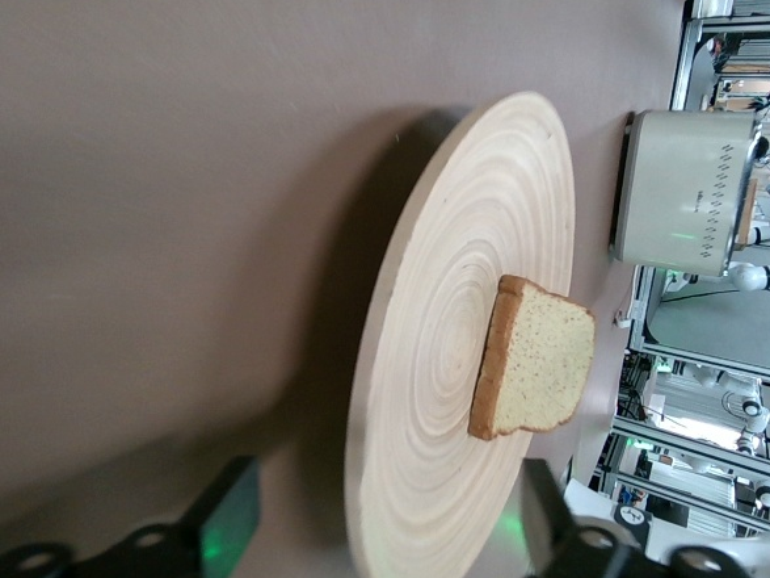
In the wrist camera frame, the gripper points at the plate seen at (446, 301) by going up.
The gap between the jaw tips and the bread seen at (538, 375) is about twenty-four centimetres.
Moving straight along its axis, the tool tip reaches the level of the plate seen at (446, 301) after thirteen centimetres.
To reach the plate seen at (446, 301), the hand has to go right.
